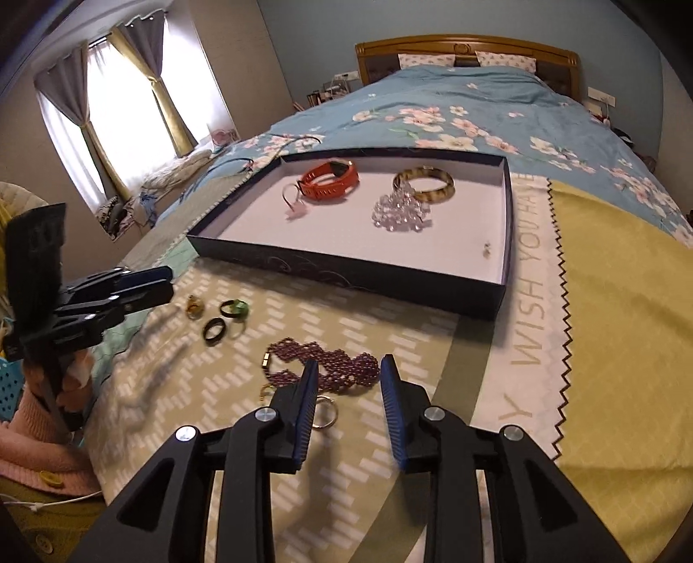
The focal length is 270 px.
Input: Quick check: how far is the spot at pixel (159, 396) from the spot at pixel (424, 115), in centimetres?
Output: ~79.9 centimeters
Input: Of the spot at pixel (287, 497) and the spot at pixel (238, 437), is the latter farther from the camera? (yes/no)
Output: no
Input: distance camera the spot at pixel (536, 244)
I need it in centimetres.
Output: ~16.8 centimeters
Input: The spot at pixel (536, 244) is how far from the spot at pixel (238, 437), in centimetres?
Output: ~22.3 centimeters
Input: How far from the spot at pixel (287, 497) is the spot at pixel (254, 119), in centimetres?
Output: ~281.2 centimeters
